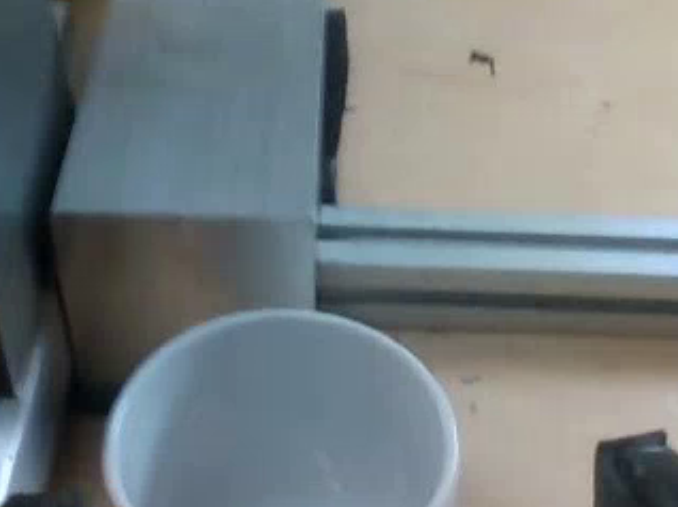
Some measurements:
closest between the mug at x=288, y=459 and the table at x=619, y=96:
the mug
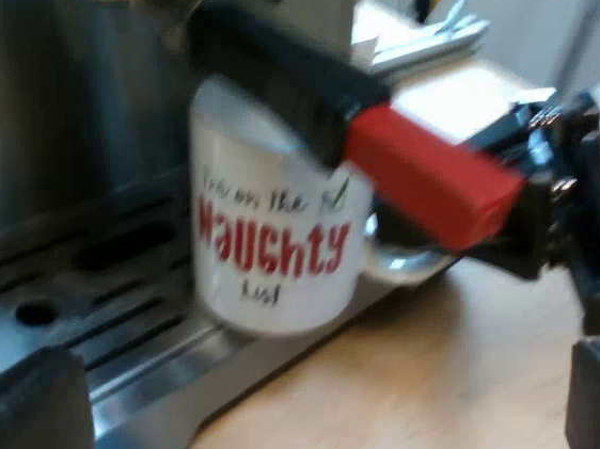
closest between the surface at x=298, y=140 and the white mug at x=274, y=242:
the surface at x=298, y=140
